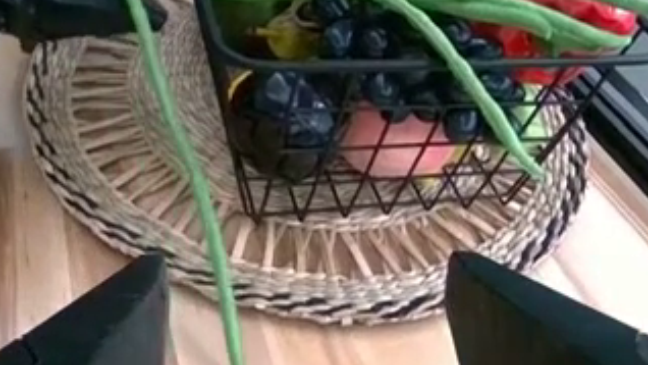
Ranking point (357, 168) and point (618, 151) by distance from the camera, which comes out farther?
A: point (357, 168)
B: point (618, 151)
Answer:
B
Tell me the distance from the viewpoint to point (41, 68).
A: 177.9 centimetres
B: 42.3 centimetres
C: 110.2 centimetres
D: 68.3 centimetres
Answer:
B
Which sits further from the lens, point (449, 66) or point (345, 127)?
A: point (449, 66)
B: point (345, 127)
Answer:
B
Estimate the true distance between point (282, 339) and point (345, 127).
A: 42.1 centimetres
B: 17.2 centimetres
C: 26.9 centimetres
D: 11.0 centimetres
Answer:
D
